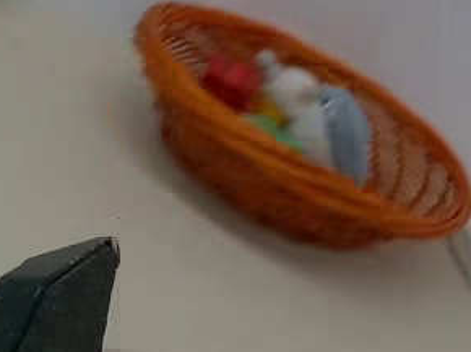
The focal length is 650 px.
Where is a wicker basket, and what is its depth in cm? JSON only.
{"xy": [418, 195], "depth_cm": 53.7}
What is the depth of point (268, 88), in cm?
45.2
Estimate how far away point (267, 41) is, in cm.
58.3
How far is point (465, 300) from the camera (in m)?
0.50
